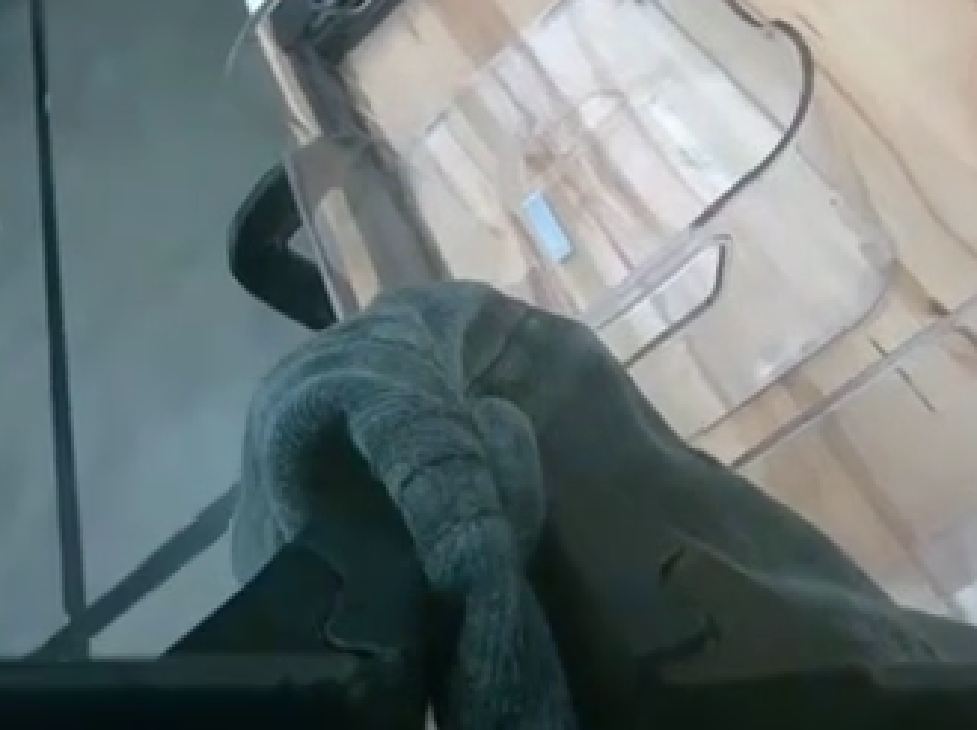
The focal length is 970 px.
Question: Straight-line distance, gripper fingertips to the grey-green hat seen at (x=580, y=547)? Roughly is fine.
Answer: approximately 4cm

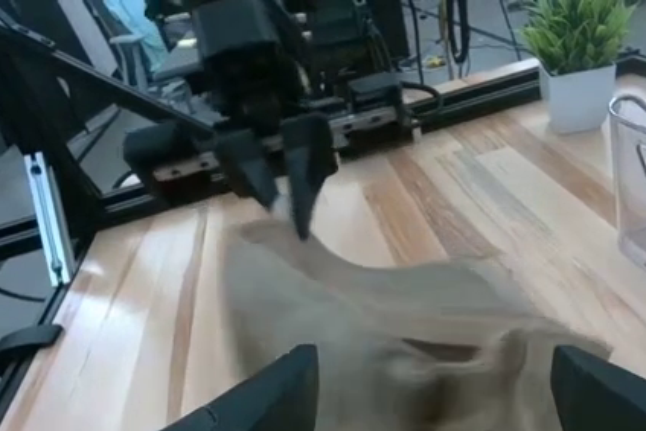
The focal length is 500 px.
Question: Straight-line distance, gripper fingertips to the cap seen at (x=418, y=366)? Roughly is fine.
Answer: approximately 14cm

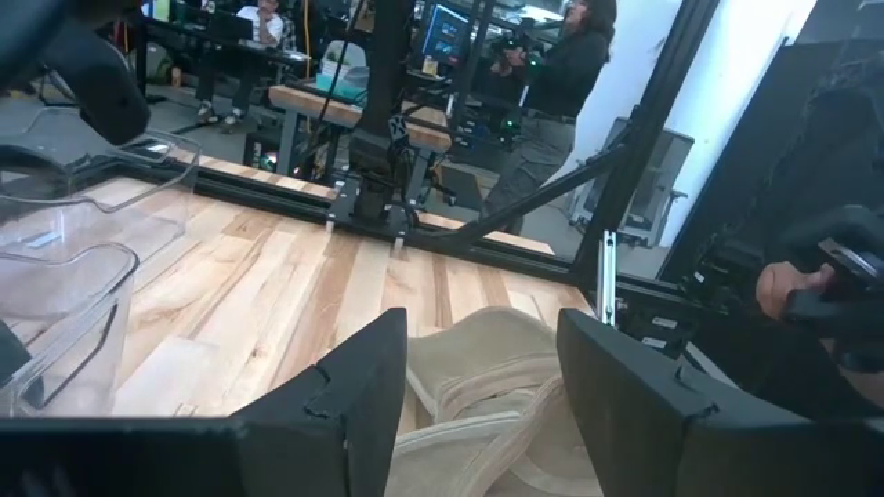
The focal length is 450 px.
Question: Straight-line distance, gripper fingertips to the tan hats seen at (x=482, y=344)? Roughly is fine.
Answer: approximately 36cm

